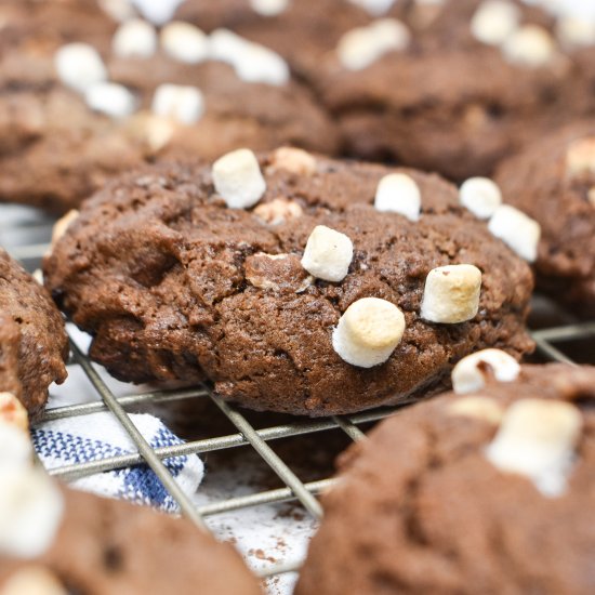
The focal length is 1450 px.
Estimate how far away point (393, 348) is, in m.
0.23
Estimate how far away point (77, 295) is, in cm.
24.6
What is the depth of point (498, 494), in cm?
18.0
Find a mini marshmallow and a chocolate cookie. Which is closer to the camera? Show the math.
Mini marshmallow: pixel (538, 443), depth: about 18.2 cm
Chocolate cookie: pixel (287, 282), depth: about 23.3 cm
Compare the depths: 18.2 < 23.3
Answer: mini marshmallow
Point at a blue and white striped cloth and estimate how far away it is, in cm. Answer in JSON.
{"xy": [116, 444], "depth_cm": 22.9}
